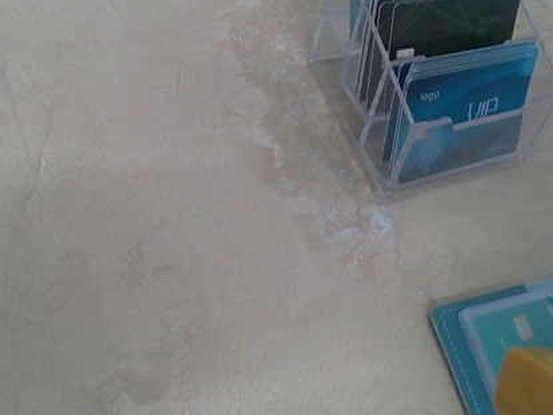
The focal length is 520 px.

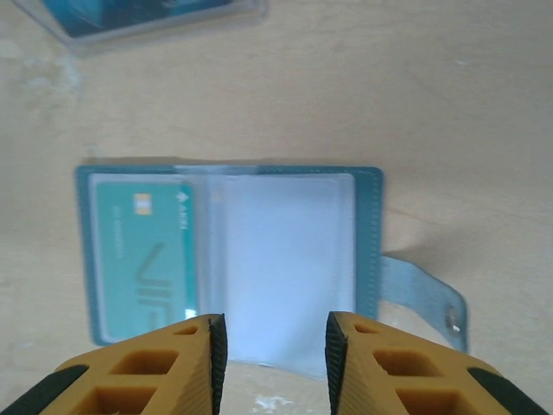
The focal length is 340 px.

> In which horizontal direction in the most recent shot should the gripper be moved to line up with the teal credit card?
Left.
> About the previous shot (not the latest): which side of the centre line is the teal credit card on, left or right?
Right.
